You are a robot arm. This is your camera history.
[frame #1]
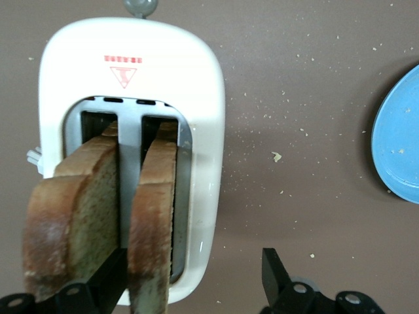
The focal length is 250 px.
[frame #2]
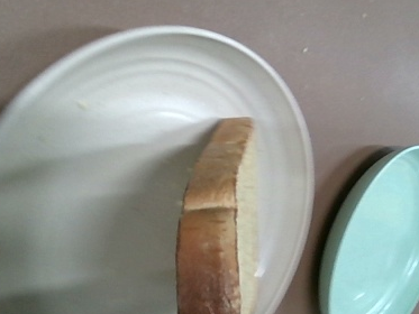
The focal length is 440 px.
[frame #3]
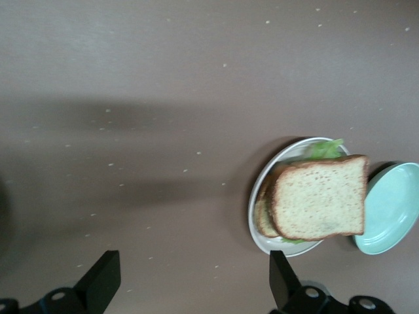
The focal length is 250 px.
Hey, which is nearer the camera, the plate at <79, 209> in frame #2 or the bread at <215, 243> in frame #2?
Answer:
bread
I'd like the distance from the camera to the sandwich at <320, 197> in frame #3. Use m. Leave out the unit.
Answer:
0.350
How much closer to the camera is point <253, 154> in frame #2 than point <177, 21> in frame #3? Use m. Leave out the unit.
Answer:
0.048
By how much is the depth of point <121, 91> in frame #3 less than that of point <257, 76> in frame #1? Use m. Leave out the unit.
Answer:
0.049
